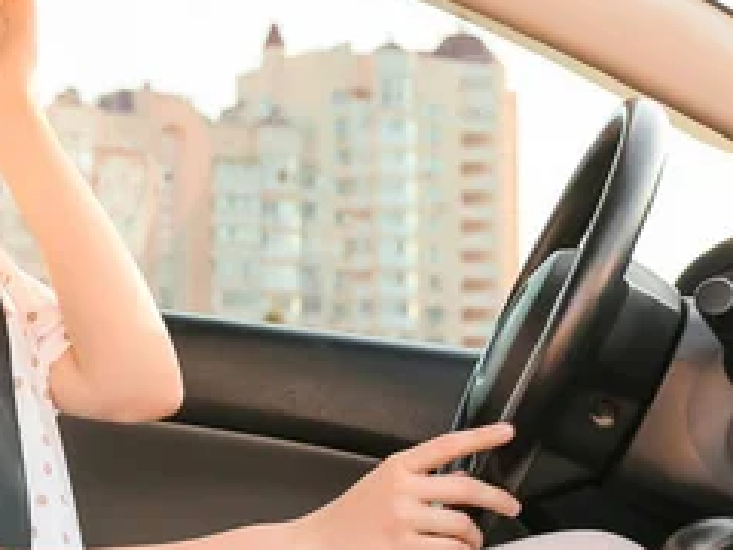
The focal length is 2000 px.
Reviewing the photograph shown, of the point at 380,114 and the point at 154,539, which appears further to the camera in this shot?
the point at 380,114

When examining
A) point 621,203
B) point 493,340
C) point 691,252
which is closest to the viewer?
point 621,203

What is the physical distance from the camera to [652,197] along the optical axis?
1.44m

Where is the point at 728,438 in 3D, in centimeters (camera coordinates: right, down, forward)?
(27, 12, 153)

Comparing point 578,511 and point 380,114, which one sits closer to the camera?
point 578,511

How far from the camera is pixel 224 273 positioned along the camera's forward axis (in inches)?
97.3

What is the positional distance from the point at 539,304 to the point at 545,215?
0.20 metres

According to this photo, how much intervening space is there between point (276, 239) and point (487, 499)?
4.38ft

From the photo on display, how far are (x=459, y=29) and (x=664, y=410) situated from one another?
0.82m

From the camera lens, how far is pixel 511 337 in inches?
60.5

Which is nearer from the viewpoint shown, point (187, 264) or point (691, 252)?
point (691, 252)

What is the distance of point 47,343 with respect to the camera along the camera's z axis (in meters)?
1.80

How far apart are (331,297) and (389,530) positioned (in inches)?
46.9

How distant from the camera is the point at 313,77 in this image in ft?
8.57

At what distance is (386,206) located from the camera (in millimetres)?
2910

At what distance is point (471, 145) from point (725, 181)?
0.53 metres

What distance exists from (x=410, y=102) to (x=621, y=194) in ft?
3.94

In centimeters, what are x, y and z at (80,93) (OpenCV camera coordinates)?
(-35, -22, 240)

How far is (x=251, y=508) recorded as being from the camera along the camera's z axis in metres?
2.21

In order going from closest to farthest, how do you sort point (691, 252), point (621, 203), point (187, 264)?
point (621, 203), point (691, 252), point (187, 264)

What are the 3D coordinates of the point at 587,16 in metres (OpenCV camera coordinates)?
(0.24, -0.28, 2.18)

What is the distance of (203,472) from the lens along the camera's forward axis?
87.4 inches

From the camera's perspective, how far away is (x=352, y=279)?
8.48ft
